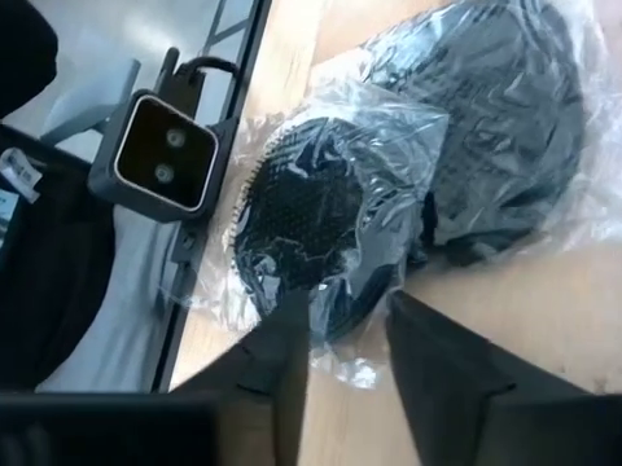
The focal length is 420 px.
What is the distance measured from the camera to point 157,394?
36 millimetres

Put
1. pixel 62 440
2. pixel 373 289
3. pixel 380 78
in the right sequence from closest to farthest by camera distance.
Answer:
pixel 62 440 → pixel 373 289 → pixel 380 78

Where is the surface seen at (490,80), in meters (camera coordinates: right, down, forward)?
(0.047, -0.040, 0.110)

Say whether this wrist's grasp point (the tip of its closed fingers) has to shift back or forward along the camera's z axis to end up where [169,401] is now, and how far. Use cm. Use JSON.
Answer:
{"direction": "back", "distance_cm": 7.5}

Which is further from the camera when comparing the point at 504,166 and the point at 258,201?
the point at 258,201

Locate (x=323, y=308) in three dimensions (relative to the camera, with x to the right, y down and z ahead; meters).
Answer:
(0.003, 0.020, 0.110)

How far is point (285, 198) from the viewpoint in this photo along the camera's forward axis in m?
0.125

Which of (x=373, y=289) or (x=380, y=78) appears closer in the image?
(x=373, y=289)

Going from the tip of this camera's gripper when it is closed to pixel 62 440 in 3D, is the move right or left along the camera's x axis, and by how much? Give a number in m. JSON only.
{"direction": "left", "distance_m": 0.030}

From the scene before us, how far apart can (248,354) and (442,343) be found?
34mm

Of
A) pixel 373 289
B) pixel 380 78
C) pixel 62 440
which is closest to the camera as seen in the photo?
pixel 62 440

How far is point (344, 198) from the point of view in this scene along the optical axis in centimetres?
11.4

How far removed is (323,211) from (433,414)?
0.060m

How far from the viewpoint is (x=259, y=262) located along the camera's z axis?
0.408 feet

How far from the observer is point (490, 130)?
0.108m

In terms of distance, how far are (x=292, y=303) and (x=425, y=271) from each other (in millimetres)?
44

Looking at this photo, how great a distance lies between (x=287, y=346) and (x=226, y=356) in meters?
0.011

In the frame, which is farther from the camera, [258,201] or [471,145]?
[258,201]

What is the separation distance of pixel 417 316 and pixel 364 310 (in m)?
0.021

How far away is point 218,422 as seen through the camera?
1.37 inches

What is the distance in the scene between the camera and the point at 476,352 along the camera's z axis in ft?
0.231

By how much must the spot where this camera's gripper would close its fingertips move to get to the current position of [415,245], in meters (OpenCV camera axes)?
(0.018, -0.016, 0.002)

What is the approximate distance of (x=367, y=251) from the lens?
0.108 metres

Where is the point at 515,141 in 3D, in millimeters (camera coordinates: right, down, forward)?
(51, -23, 106)

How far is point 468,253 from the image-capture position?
11.1cm

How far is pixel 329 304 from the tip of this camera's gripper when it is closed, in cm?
0.4

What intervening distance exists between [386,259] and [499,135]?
0.043 meters
